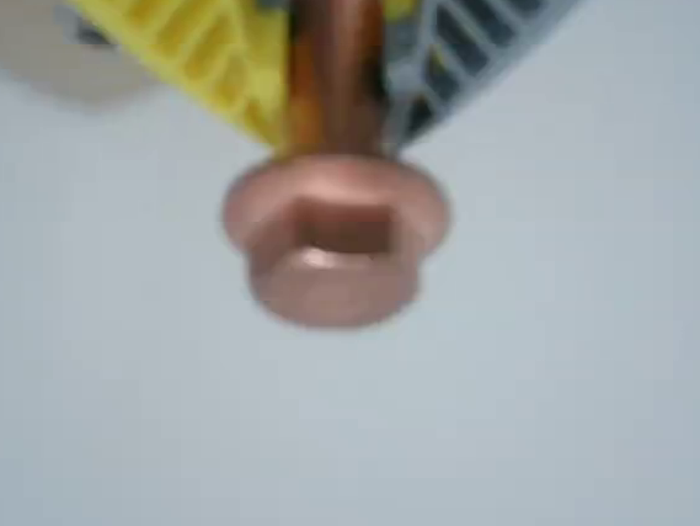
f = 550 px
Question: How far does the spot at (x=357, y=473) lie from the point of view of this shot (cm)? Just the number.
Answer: 46.0

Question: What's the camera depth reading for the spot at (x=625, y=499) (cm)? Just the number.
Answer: 45.3

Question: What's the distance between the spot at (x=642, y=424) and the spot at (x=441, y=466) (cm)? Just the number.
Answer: 16.3

